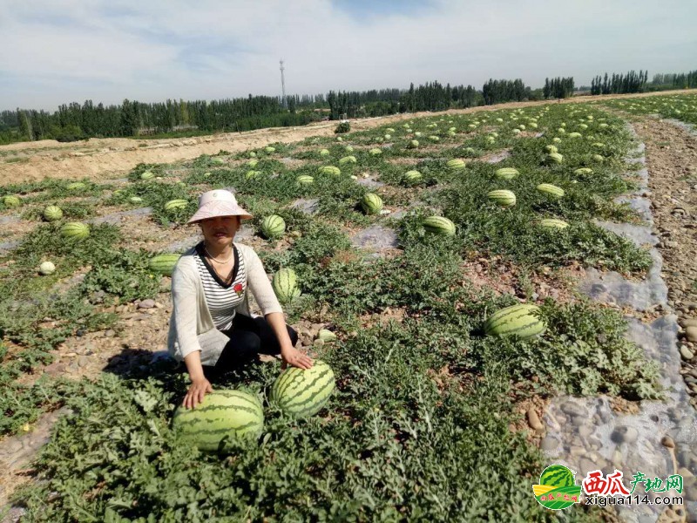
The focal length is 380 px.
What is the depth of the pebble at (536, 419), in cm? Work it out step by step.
Endpoints: (529, 408), (540, 431)
Actual span ≈ 18.6 cm
Span in pixels = √((540 − 529)² + (431 − 408)²) = 25 px
Depth = focal length × actual span / span in pixels = 380 × 18.6 / 25 = 282.7 cm
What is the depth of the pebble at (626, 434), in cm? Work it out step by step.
Endpoints: (610, 436), (638, 432)
Actual span ≈ 19.1 cm
Span in pixels = √((638 − 610)² + (436 − 432)²) = 28 px
Depth = focal length × actual span / span in pixels = 380 × 19.1 / 28 = 259.2 cm
